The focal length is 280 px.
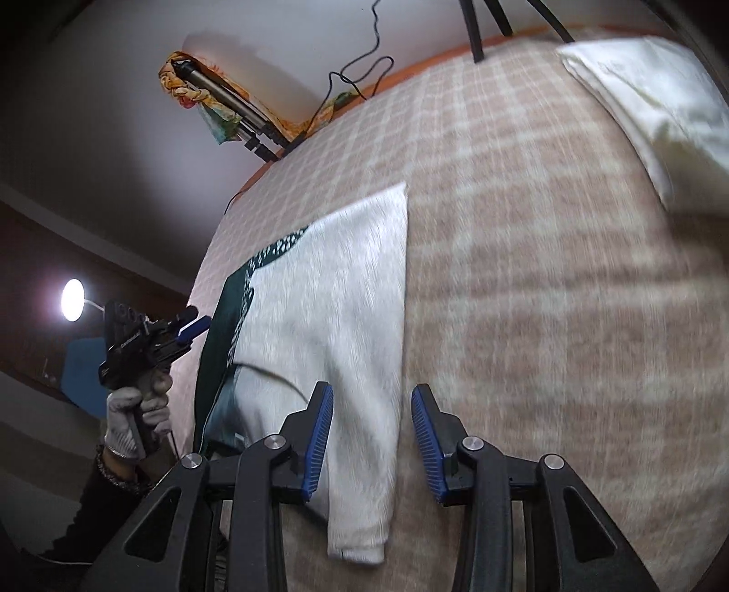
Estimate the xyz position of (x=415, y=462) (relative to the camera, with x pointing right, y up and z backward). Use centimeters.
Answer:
(2.3, -7.1, -12.0)

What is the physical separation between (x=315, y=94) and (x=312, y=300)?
16.60 inches

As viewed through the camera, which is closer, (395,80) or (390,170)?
(390,170)

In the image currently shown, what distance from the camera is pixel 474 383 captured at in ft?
0.389

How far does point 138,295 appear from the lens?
1302mm

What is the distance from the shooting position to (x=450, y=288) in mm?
145

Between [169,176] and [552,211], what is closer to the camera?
[552,211]

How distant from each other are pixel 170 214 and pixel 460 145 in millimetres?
1085

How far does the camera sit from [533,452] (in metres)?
0.089

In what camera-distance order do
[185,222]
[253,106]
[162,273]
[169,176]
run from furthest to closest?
[162,273]
[185,222]
[169,176]
[253,106]

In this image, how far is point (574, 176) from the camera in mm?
111

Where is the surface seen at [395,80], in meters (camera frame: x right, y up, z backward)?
(0.041, 0.338, -0.300)

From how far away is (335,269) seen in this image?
202mm

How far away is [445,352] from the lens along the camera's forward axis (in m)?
0.134

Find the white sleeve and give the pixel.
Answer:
(360,524)

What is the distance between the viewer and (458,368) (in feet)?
0.415

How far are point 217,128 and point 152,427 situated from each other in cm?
50.4

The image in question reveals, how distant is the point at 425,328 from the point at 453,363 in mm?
26
